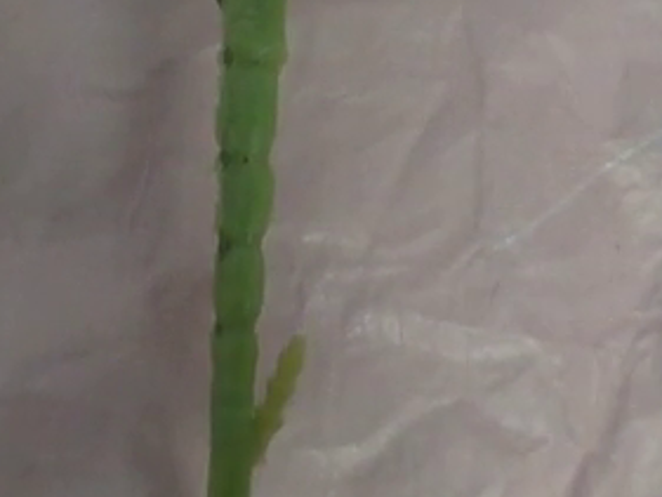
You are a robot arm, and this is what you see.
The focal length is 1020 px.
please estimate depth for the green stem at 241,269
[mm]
116 millimeters

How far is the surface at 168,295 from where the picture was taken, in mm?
120 millimeters

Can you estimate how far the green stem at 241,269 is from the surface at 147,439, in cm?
2.3 centimeters

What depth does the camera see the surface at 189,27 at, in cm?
11.9 centimeters

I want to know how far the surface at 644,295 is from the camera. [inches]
5.6 inches

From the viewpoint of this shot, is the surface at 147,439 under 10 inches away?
Yes

